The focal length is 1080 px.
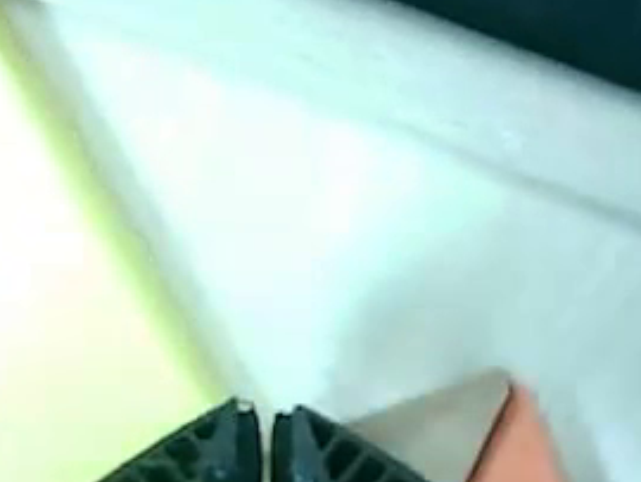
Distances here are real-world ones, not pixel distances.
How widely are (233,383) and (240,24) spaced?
47 millimetres

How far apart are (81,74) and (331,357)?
0.046 metres

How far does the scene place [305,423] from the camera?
0.123 m

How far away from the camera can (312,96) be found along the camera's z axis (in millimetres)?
123

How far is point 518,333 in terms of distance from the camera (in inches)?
5.28

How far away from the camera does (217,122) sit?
0.414ft

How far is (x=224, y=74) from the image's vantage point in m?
0.123

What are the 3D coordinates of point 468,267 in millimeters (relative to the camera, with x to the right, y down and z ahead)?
(18, 3, 131)

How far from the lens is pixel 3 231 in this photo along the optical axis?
0.427 ft

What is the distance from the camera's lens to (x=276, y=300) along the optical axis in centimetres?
13.5

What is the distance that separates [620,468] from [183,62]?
7.6cm

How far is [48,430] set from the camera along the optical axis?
0.462ft

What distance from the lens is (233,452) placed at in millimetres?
118

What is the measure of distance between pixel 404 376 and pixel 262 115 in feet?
0.127

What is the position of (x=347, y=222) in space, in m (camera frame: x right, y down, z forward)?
(0.003, -0.002, 0.130)

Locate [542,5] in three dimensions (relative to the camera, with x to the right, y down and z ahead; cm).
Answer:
(2.4, -2.6, 11.9)

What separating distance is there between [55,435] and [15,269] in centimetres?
2.4

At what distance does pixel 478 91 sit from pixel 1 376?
70 mm
